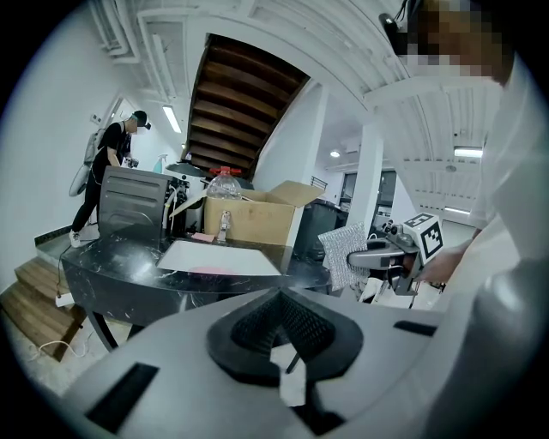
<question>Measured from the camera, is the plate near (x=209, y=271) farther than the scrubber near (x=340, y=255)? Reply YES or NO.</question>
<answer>YES.</answer>
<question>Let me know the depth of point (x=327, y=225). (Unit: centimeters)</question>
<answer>~148.5 centimeters.</answer>
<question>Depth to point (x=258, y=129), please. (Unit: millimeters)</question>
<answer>~1702 millimeters.</answer>
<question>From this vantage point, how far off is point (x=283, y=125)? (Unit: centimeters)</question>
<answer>~180.1 centimeters.</answer>
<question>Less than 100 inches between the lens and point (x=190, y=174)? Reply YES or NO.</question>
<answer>YES.</answer>
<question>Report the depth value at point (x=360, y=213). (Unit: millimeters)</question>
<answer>~1431 millimeters.</answer>
